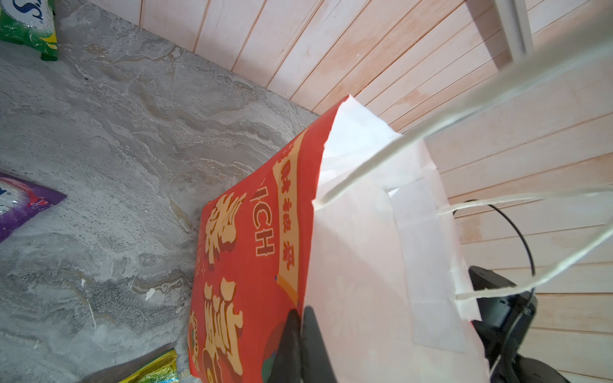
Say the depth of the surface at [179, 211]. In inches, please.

The surface at [179, 211] sits about 11.8 inches away.

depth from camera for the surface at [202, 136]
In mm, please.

The surface at [202, 136] sits about 350 millimeters away.

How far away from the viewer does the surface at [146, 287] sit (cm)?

Around 25.5 centimeters.

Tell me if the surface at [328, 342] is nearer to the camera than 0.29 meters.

yes

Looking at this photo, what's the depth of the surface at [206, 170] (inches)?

Looks like 13.3 inches.

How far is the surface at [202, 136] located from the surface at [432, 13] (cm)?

About 44.9 centimeters, straight-line.

